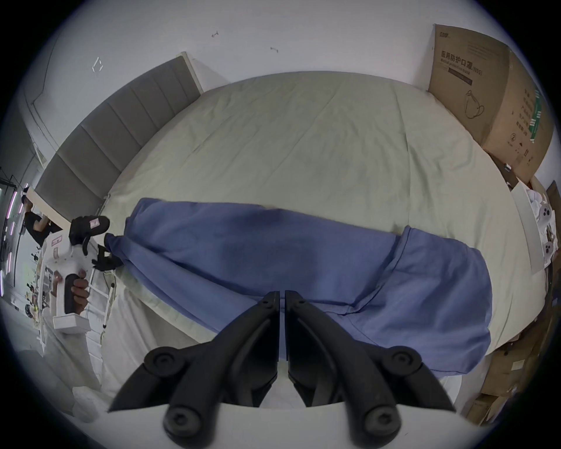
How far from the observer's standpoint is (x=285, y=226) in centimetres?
21.1

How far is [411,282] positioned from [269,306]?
0.154 m

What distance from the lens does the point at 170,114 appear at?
2.248 ft

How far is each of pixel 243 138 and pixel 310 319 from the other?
384 mm

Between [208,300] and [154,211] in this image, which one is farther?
[154,211]

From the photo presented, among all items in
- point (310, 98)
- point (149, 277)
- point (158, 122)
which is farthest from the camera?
point (158, 122)

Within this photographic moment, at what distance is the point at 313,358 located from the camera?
60 millimetres

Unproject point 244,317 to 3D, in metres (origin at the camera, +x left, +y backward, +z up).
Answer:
(0.018, -0.073, -0.046)

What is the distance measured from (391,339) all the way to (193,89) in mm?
1399

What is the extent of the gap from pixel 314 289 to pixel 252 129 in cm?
37.7

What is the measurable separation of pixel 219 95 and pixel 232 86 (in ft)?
0.517

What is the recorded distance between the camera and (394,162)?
0.792 feet

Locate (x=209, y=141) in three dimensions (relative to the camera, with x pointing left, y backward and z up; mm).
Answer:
(189, -381, 222)

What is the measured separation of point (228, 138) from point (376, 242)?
15.12 inches

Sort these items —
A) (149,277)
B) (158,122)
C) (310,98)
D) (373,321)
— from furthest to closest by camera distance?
(158,122) > (310,98) > (149,277) > (373,321)

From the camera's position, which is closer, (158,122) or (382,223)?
(382,223)

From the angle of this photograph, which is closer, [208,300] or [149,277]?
[208,300]

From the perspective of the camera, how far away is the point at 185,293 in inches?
7.44

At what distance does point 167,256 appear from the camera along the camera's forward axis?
22.5 cm

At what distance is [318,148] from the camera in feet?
0.933

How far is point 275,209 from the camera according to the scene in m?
0.230

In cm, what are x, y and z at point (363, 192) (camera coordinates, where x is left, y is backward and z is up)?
(-12.2, -22.3, 4.7)

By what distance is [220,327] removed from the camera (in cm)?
16.6
